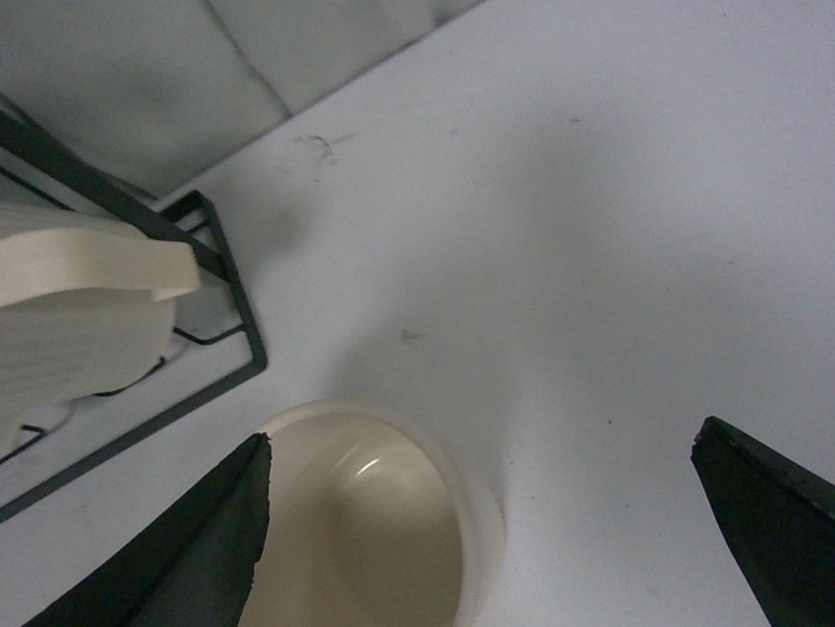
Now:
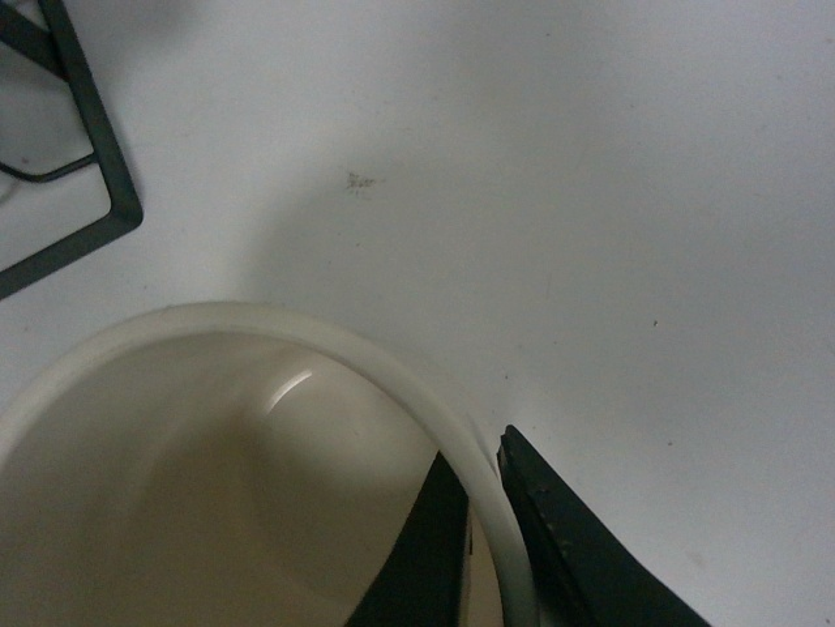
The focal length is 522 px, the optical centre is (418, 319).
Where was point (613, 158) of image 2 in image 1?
[572, 314]
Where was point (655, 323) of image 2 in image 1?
[609, 421]
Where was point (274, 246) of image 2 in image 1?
[354, 379]
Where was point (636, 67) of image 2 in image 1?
[582, 257]
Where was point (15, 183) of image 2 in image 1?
[187, 344]
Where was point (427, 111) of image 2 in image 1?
[451, 289]
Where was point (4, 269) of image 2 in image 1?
[179, 400]
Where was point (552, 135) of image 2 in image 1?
[532, 301]
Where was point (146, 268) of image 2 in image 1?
[270, 397]
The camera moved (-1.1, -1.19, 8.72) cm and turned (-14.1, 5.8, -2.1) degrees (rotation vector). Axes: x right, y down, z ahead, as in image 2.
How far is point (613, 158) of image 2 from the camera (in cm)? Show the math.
Match in image 1: (572, 314)
Lens distortion: small
Without the rotation = (572, 314) rotated by (14.1, -5.8, 2.1) degrees = (522, 189)
Parallax in x = 522 - 613 = -91 px
Pixels from centre = 522 - 418 = 104 px
Depth = (focal length * move right - pixels from centre * move ahead) / parallax = (522 * (-1.1) - 104 * 8.72) / (-91) = (-574.2 - 906.88) / (-91) = -1481.08 / (-91) = 16.3 cm
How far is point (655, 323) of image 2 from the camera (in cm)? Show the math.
Match in image 1: (609, 421)
Lens distortion: small
Without the rotation = (609, 421) rotated by (14.1, -5.8, 2.1) degrees = (547, 296)
Parallax in x = 547 - 655 = -108 px
Pixels from centre = 547 - 418 = 129 px
Depth = (focal length * move right - pixels from centre * move ahead) / parallax = (522 * (-1.1) - 129 * 8.72) / (-108) = (-574.2 - 1124.88) / (-108) = -1699.08 / (-108) = 15.7 cm
